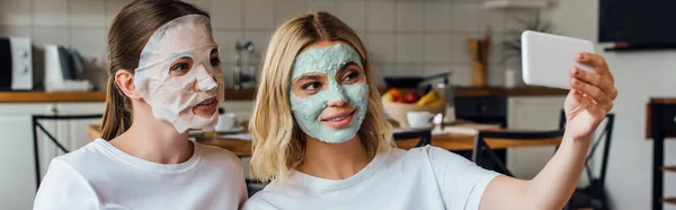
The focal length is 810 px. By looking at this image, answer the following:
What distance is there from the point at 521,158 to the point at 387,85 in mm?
940

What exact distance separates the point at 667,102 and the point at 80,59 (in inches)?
121

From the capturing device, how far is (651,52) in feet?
14.2

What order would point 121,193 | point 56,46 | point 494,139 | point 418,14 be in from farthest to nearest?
point 418,14 > point 56,46 > point 494,139 > point 121,193

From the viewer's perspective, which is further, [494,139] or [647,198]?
[647,198]

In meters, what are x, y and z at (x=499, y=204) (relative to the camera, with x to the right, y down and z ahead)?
(0.28, 0.18, 1.43)

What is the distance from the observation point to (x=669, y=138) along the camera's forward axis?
4.02 m

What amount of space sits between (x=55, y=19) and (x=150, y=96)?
134 inches

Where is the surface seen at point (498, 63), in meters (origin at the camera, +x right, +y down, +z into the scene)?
(1.10, -0.28, 5.54)

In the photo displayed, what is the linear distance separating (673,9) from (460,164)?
3.07 meters

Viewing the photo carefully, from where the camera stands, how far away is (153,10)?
153 centimetres

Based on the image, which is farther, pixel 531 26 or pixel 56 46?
pixel 531 26

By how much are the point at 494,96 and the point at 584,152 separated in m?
3.69

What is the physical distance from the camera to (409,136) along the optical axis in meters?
2.42

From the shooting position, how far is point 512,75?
527cm

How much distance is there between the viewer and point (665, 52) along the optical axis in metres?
4.25

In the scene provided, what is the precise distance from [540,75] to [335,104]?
1.77ft

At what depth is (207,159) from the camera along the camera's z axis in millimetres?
1583

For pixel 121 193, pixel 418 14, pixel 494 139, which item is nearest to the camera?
pixel 121 193

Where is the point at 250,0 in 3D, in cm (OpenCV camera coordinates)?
(-54, -65, 502)

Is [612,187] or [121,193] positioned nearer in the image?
[121,193]

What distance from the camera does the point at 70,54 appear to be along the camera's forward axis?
4520mm

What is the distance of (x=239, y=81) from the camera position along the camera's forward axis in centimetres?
484
